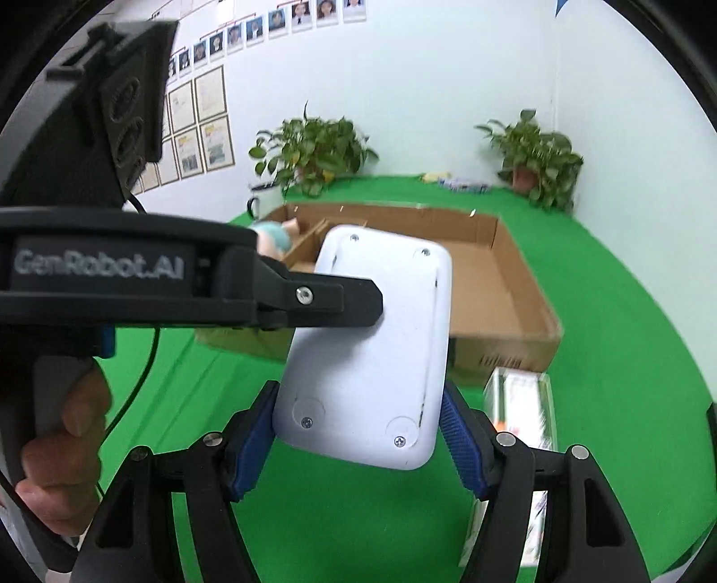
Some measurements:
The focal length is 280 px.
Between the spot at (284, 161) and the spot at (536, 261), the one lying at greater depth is the spot at (284, 161).
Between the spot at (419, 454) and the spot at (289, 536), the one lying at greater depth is the spot at (289, 536).
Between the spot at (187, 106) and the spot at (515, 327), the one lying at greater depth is the spot at (187, 106).
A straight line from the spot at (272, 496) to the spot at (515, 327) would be 382 mm long.
